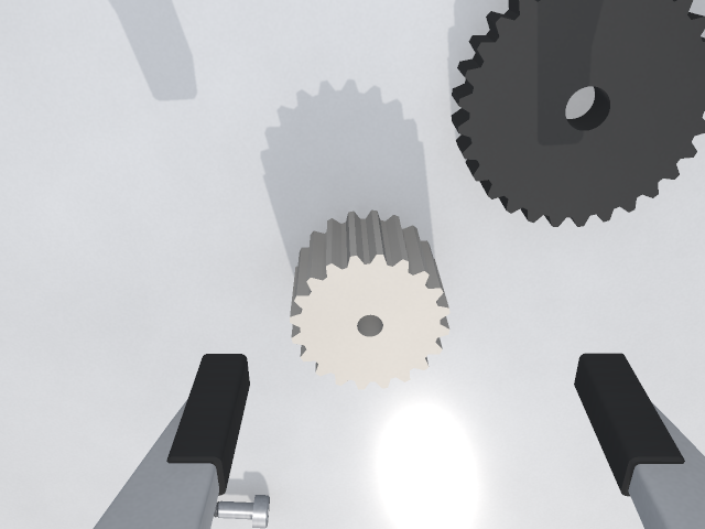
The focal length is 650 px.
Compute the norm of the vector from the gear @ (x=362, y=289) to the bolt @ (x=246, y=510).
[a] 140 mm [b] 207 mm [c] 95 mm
c
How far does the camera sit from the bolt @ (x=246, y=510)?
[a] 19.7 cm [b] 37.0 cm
a
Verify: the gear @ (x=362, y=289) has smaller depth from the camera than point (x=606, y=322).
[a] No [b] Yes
b
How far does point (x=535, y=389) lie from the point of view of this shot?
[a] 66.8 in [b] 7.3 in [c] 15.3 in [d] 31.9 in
b
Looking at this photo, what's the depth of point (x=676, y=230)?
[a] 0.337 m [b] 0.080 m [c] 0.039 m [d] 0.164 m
d
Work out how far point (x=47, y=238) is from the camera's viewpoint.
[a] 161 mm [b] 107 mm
a
